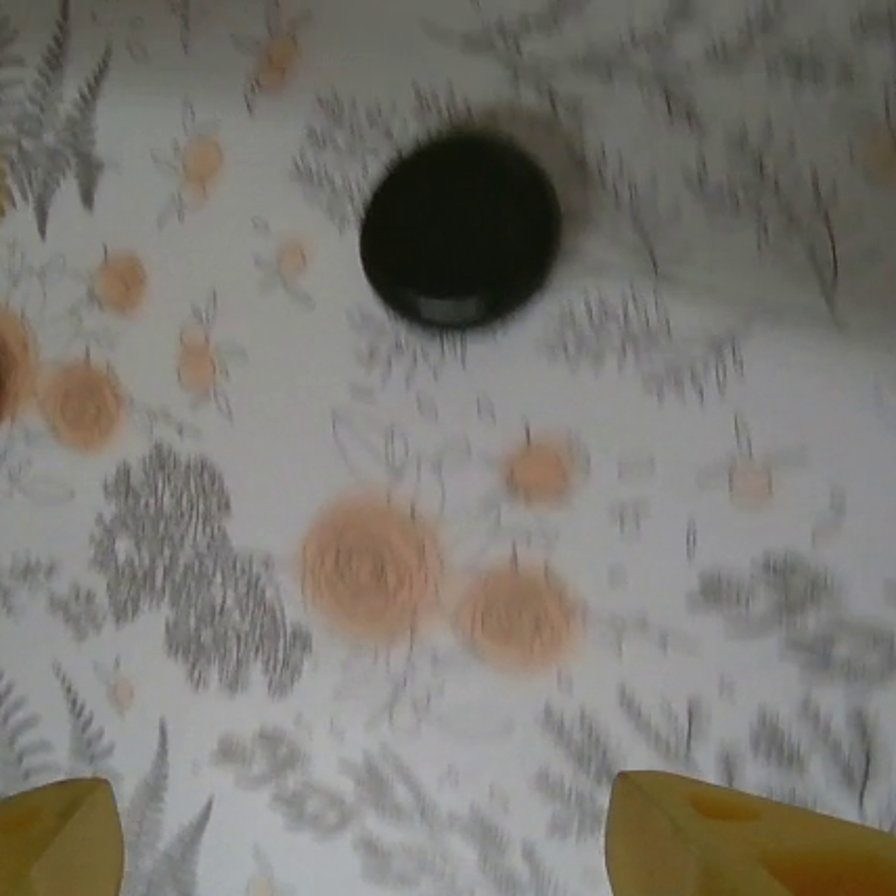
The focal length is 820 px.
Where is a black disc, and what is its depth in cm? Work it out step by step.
Location: (461, 225)
Endpoints: (369, 277), (551, 186)
Apparent span = √((551 - 369)² + (277 - 186)²) = 203 px
Actual span ≈ 4.7 cm
Depth = focal length · actual span / apparent span = 820 · 4.7 / 203 = 19.0 cm
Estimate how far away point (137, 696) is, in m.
0.254
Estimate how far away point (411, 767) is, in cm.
22.3
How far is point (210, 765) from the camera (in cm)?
24.6
